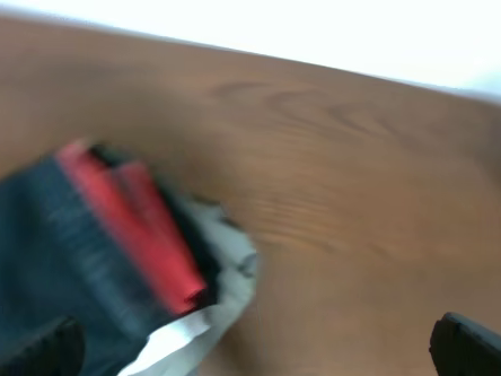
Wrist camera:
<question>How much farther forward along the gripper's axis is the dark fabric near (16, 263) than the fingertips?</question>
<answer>15.5 centimeters</answer>
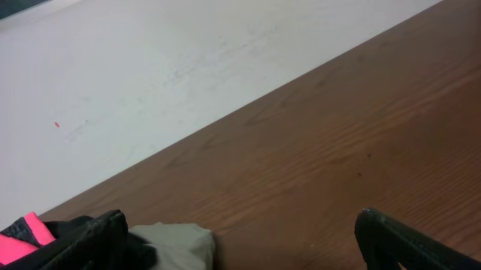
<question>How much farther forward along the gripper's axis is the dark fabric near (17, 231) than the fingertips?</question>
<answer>9.2 centimeters</answer>
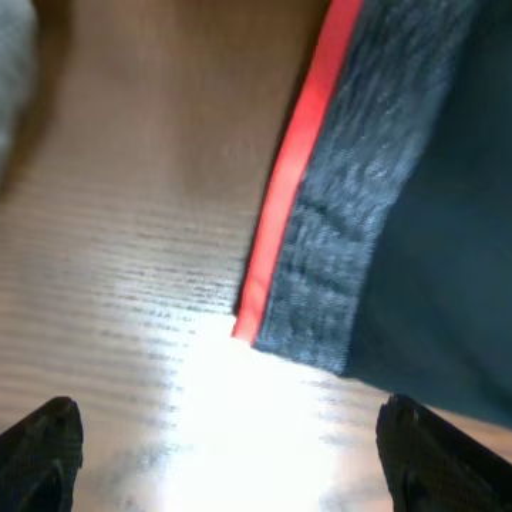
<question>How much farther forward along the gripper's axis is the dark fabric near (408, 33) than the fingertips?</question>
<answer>10.5 centimeters</answer>
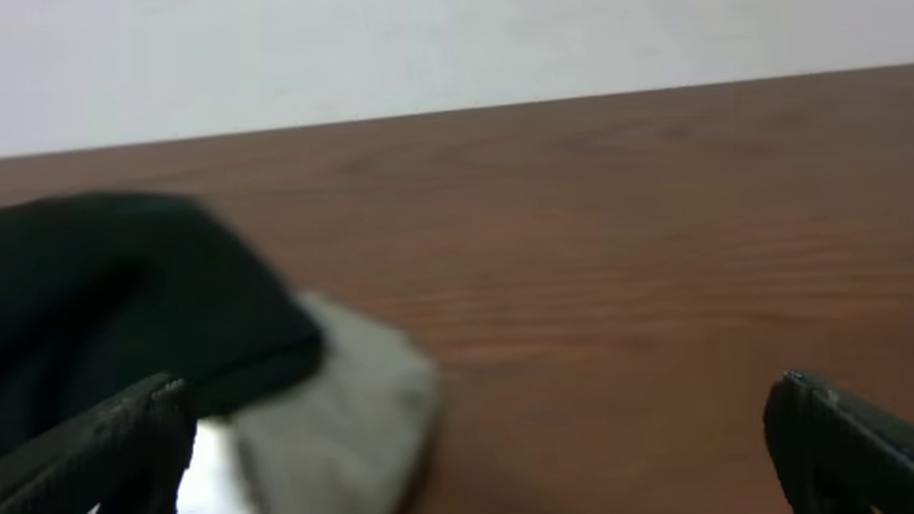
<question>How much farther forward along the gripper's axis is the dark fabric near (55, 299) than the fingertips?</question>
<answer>8.3 centimeters</answer>
